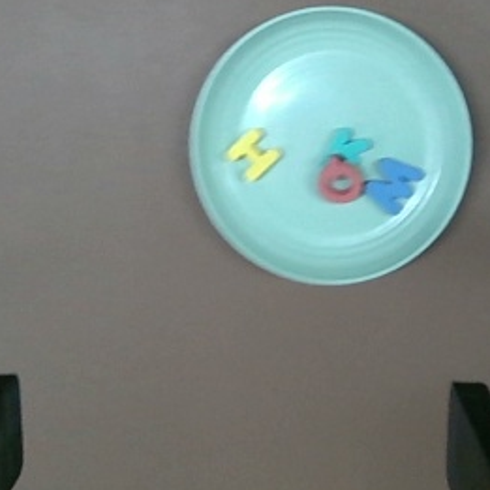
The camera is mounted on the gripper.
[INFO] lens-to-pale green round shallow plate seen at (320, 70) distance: 53.8 centimeters
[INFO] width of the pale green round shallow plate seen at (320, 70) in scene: 20.1 centimeters
